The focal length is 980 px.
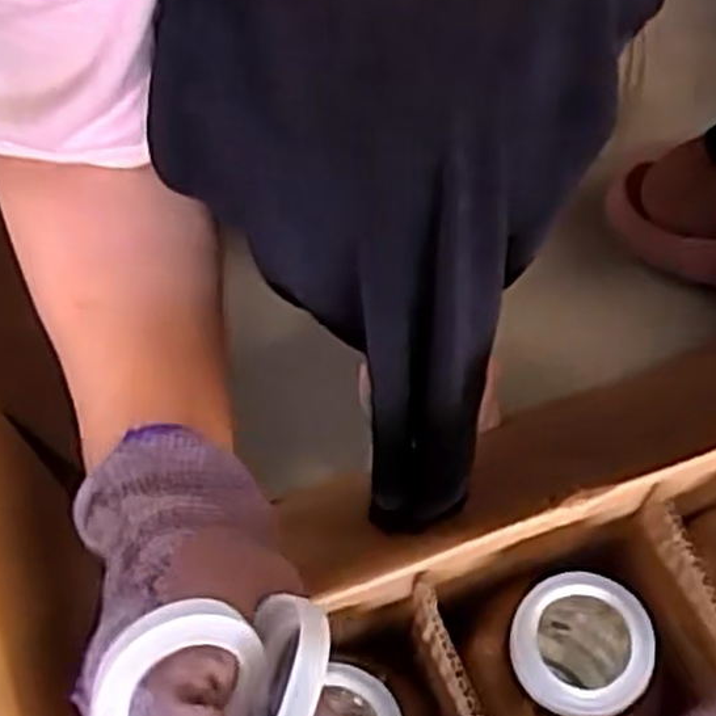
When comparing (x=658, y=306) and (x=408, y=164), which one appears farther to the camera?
(x=658, y=306)

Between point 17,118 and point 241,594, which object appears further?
point 17,118

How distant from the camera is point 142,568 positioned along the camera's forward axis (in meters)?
0.30

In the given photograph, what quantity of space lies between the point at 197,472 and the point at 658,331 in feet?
1.51

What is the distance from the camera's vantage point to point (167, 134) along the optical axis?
1.022 ft

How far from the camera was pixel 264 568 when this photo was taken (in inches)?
12.51

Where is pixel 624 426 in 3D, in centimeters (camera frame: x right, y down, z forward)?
(19.3, 5.0, 69.7)

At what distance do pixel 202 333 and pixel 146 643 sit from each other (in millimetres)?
135

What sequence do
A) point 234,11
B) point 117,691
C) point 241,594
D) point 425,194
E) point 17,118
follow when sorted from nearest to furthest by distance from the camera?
point 234,11 → point 425,194 → point 117,691 → point 241,594 → point 17,118

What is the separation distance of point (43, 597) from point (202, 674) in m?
0.14

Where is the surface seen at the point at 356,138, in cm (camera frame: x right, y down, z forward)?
(0.0, -5.5, 24.6)

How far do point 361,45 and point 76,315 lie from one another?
0.648 feet

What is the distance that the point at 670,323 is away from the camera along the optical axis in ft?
2.30

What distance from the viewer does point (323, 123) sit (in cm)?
24.8

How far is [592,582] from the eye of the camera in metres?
0.38

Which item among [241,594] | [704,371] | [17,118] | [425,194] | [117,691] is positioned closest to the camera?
[425,194]

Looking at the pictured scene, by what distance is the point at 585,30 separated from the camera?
22.9 cm

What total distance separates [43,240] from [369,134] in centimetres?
19.6

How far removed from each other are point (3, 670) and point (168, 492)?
0.07 m

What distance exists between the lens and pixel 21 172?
0.40 metres

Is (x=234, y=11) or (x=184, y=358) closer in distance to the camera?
(x=234, y=11)

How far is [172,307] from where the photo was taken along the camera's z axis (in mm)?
377

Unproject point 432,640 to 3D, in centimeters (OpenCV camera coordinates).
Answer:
(2.8, 10.8, 37.0)
